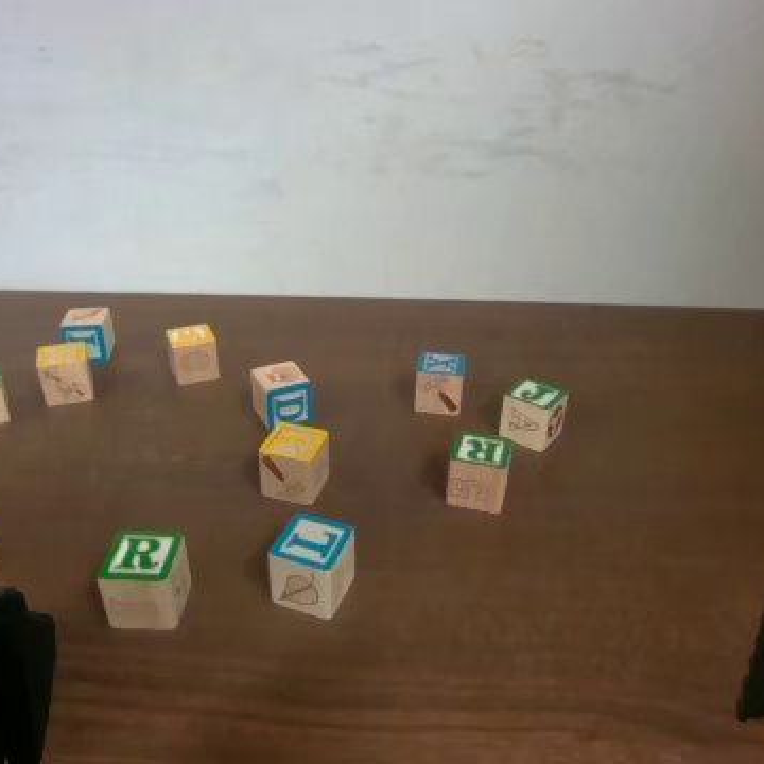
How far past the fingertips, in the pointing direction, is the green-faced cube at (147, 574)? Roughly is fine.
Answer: 16 cm
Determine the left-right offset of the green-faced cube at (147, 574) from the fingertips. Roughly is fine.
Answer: Left by 10 cm
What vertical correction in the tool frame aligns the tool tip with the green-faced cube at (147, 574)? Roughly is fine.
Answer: Down by 13 cm
